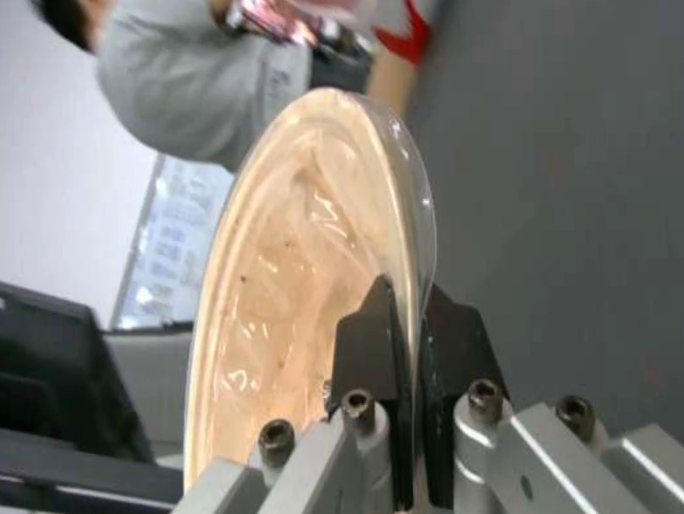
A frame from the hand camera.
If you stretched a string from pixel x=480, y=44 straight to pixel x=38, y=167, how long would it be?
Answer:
approx 341.4 cm
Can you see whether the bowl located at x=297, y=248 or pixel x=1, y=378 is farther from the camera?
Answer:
Pixel x=1, y=378 is more distant.
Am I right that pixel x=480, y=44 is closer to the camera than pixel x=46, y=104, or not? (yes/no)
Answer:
yes
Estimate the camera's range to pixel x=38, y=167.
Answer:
The camera is 301.6 cm from pixel x=38, y=167.
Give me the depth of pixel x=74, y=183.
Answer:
It's about 303.7 cm away.
